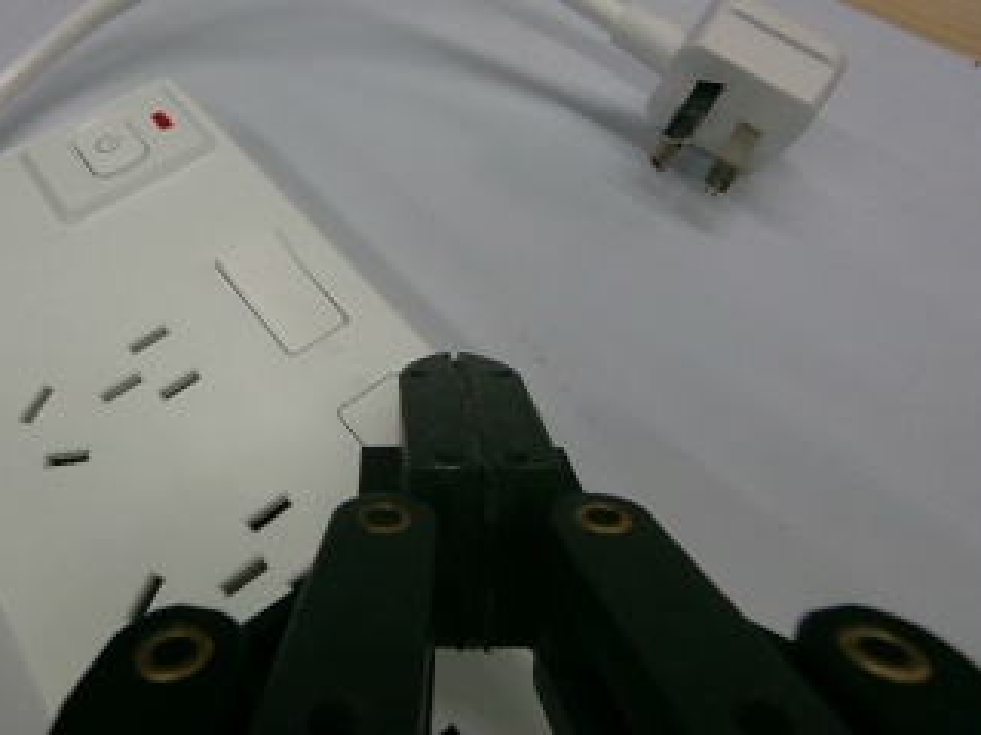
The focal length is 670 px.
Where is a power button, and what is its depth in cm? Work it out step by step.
Location: (108, 145)
Endpoints: (85, 161), (130, 131)
Size in pixels = √((130 - 85)² + (161 - 131)²) = 54 px
True size ≈ 1.3 cm
Distance = focal length × true size / size in pixels = 670 × 1.3 / 54 = 16.1 cm
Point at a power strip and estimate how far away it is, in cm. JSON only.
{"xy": [148, 347], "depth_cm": 12.9}
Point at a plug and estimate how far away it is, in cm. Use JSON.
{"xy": [752, 68], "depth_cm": 15.3}
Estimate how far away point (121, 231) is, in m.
0.144
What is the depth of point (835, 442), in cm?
14.2
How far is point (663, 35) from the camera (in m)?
0.165
